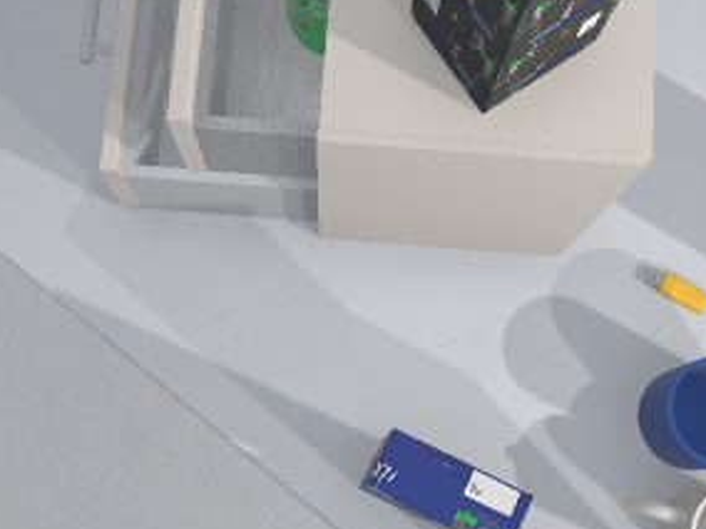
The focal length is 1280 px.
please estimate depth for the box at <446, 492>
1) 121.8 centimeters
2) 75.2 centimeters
2) 75.2 centimeters
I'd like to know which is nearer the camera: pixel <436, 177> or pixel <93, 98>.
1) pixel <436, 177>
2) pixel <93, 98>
1) pixel <436, 177>
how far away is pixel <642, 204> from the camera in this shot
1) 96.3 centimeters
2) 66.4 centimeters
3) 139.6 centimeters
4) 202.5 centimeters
1) 96.3 centimeters
